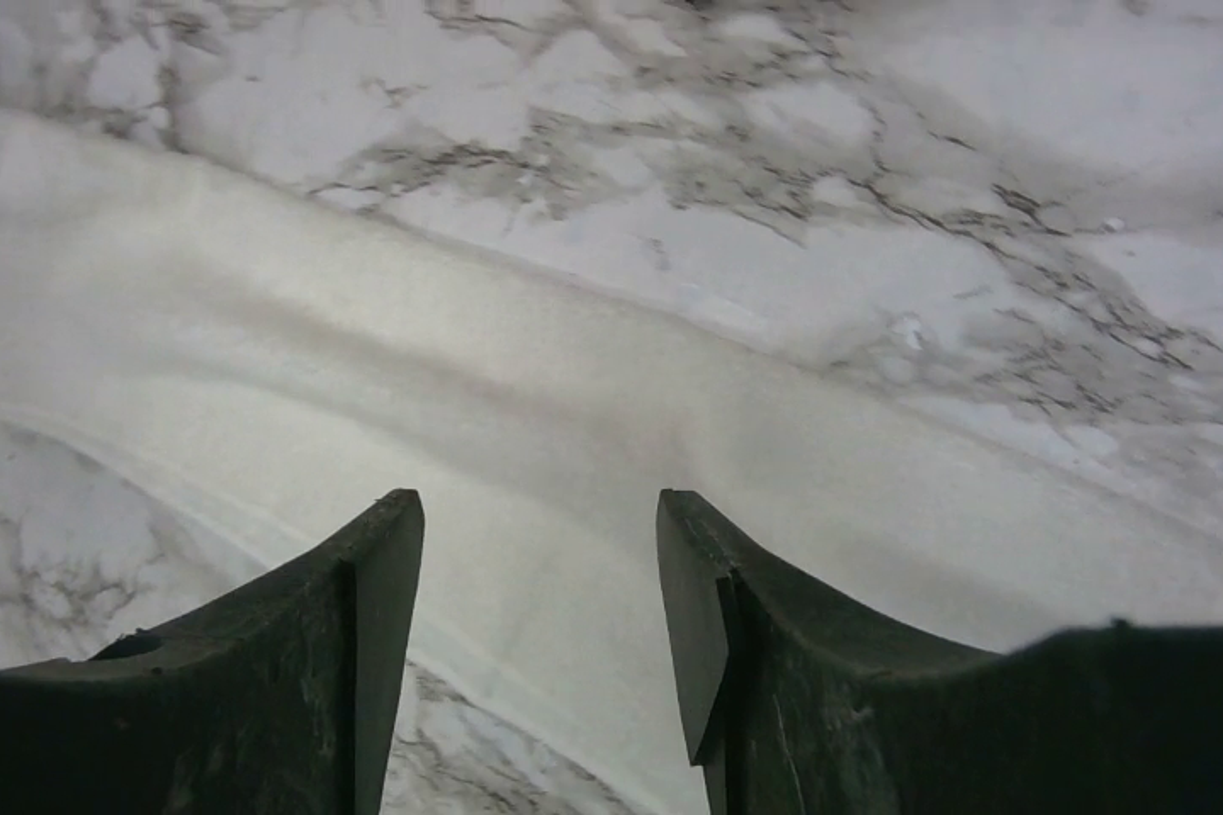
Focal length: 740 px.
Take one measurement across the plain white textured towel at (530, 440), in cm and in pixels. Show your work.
Actual size ≈ 15.3 cm
Edge pixels: (439, 669), (589, 292)
Apparent size = √((589 - 439)² + (669 - 292)²) = 406 px
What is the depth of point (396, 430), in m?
0.295
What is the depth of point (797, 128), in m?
0.241
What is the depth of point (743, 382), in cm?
24.2
